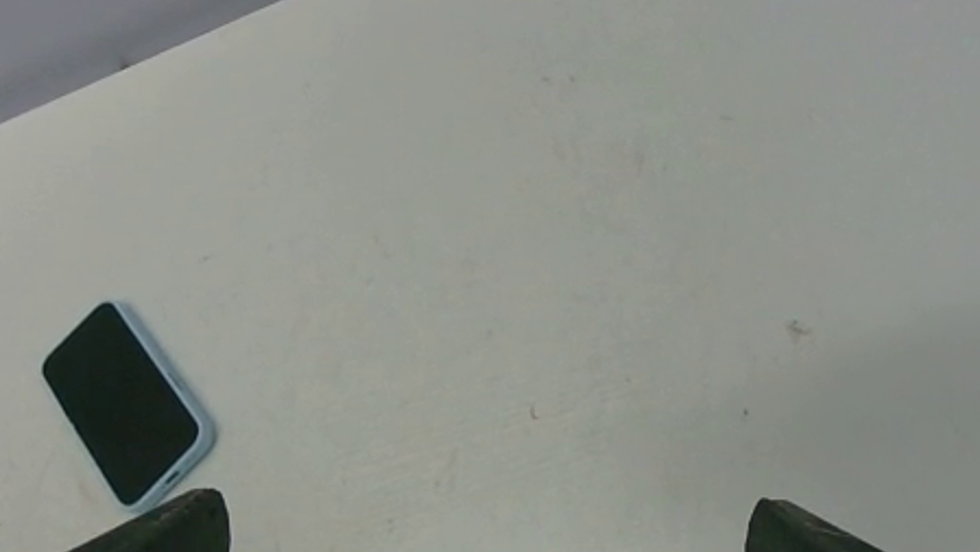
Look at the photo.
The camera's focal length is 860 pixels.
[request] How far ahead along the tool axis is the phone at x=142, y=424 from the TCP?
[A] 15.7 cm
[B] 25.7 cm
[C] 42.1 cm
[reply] B
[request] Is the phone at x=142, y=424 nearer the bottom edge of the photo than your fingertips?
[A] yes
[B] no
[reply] B
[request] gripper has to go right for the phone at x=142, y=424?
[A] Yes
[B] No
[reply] B
